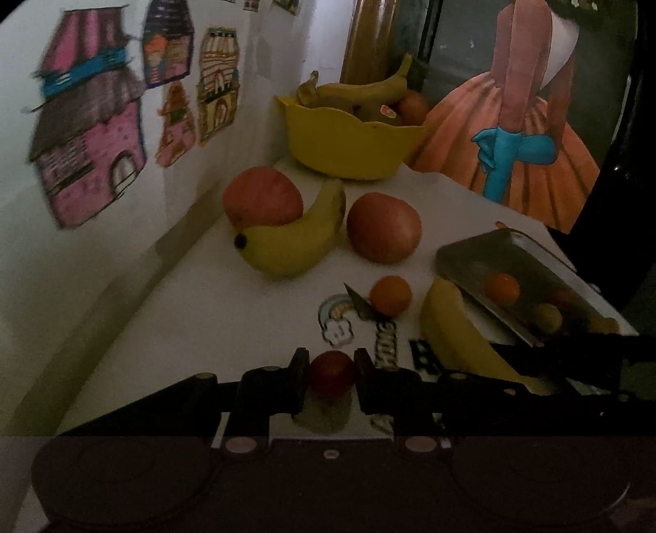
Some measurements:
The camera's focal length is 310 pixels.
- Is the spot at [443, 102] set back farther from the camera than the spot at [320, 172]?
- yes
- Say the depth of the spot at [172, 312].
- 18.6 cm
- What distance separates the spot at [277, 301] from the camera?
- 21.5 cm
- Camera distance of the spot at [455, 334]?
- 18.5 cm
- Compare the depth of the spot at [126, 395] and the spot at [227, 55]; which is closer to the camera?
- the spot at [126, 395]
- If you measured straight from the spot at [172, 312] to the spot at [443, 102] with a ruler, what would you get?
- 74.8 cm
